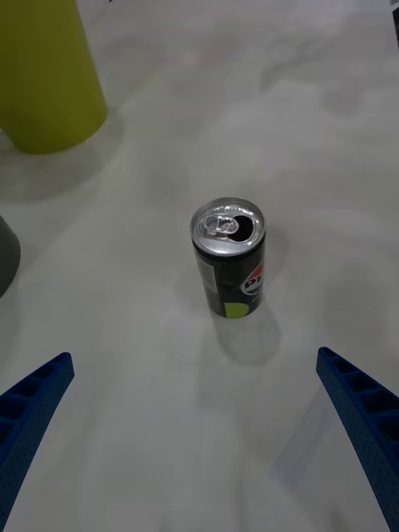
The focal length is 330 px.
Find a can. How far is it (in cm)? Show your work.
Position in the image: (229, 244)
Opposite edges: (199, 265), (263, 249)
Apparent span = sqrt((263 - 199)**2 + (265 - 249)**2) = 66 px
True span ~ 4.7 cm
Distance = focal length * true span / apparent span = 330 * 4.7 / 66 = 23.5 cm
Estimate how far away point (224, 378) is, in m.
0.268
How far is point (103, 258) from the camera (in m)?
0.357
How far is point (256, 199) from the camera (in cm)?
37.2
